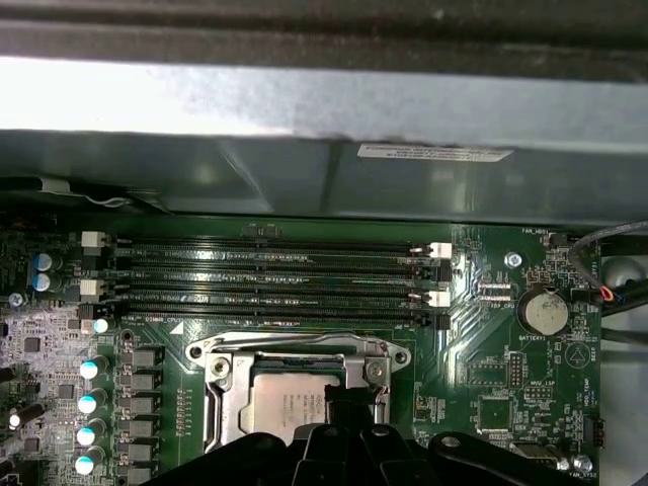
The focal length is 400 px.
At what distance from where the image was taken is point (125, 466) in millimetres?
180

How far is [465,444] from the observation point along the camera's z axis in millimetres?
103

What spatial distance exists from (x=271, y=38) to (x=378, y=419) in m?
0.171

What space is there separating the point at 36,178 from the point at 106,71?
0.413ft

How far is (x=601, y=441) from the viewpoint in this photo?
18.2 centimetres

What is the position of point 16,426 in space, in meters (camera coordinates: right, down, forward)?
(-0.131, 0.076, 0.169)

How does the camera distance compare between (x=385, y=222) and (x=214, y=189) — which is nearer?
(x=214, y=189)

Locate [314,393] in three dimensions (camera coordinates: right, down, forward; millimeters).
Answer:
(-4, 64, 175)

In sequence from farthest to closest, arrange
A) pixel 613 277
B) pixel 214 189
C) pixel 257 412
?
1. pixel 613 277
2. pixel 257 412
3. pixel 214 189

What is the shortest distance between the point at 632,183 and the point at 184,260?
16.7 centimetres

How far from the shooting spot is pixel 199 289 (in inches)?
7.19

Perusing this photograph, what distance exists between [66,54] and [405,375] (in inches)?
7.02

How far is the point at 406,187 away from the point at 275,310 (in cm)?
9.2

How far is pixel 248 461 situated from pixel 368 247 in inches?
4.32

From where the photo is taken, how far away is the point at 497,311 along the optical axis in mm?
188

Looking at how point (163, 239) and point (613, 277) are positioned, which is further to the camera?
point (613, 277)

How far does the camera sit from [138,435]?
0.174m

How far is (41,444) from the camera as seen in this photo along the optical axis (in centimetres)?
18.0

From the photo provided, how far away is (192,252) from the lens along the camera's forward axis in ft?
0.600

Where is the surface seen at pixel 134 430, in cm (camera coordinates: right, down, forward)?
(-8.4, 8.0, 17.5)

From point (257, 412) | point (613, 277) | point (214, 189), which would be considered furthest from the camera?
point (613, 277)

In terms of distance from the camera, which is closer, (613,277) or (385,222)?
(385,222)

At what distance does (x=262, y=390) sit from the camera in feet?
0.577
